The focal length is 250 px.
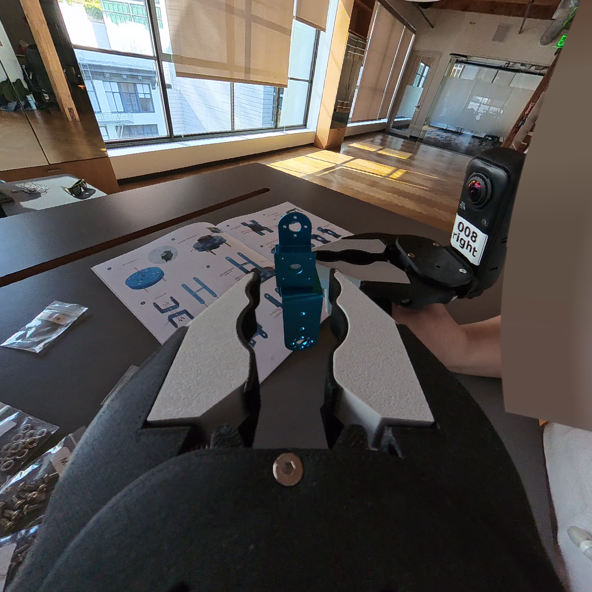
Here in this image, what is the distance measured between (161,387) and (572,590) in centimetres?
31.2

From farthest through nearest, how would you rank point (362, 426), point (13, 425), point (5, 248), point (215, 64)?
point (215, 64) > point (5, 248) > point (13, 425) > point (362, 426)

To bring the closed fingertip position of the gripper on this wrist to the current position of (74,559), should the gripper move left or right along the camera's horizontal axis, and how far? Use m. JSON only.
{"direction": "left", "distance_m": 0.035}

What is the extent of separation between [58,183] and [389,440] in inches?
81.10

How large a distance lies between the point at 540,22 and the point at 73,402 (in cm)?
879.6

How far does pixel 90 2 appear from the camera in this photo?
2311 millimetres

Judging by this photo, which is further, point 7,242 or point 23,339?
point 7,242

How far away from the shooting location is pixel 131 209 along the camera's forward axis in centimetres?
46.8

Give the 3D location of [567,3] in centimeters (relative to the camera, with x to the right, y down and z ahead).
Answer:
(425.9, -459.3, 390.1)

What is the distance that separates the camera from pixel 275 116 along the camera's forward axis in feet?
16.197

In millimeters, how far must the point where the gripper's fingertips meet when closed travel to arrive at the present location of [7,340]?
308

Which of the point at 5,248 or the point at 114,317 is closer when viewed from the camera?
the point at 114,317

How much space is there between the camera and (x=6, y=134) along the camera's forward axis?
1.846 meters

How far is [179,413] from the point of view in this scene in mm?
64

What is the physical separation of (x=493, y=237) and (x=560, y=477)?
0.223 m

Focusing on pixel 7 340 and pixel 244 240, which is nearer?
pixel 7 340

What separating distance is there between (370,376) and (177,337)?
6.7cm

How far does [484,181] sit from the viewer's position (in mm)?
173

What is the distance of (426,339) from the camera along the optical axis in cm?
24.3

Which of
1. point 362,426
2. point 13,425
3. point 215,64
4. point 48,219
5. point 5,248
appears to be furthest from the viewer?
point 215,64

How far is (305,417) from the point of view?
9.24 inches

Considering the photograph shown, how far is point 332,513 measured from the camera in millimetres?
44

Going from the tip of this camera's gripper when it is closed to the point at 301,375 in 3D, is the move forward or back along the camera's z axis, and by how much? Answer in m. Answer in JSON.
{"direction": "forward", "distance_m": 0.114}

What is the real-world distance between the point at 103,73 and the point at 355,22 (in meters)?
4.728

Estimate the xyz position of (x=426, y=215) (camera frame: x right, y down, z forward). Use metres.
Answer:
(1.943, -1.192, 3.687)

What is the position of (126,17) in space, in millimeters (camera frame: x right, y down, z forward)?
(-1746, -2866, 2555)

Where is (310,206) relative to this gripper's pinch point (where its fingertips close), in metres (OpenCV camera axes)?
(0.034, -0.202, 0.447)
